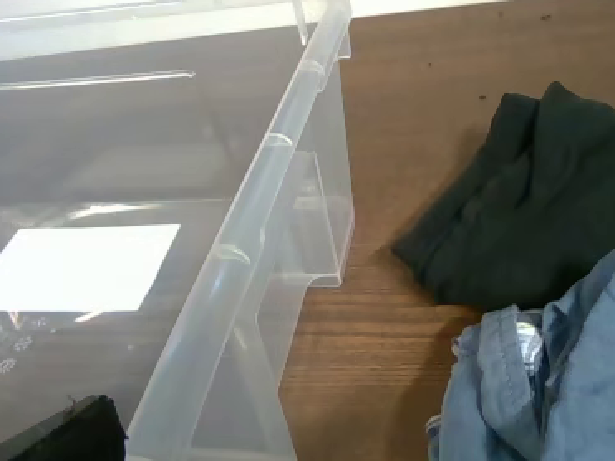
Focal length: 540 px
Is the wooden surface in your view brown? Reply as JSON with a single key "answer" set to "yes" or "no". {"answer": "yes"}
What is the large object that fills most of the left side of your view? It is a clear plastic storage bin.
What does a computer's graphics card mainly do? It processes and renders the images shown on the display.
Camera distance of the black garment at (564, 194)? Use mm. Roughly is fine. approx. 254 millimetres
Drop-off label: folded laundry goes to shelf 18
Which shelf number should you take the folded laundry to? Shelf 18
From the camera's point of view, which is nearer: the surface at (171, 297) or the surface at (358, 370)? the surface at (358, 370)
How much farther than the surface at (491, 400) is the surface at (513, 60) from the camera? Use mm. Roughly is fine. approx. 247 millimetres
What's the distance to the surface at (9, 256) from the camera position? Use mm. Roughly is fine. approx. 393 millimetres
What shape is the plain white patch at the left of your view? It looks like a four-sided, slanted rectangle.
